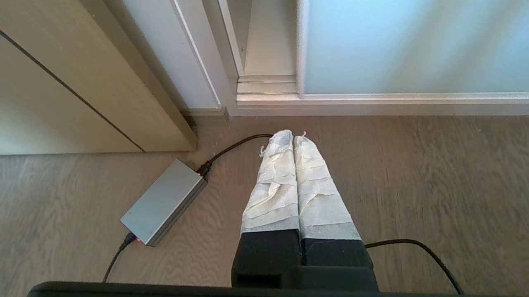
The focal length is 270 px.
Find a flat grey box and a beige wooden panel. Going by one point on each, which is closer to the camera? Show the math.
Flat grey box: pixel (163, 201), depth: about 67.7 cm
Beige wooden panel: pixel (74, 82), depth: about 49.1 cm
Depths: 49.1 < 67.7
Closer to the camera: beige wooden panel
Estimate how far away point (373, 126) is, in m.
0.787
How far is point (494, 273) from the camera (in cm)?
60.7
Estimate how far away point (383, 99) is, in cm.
74.7
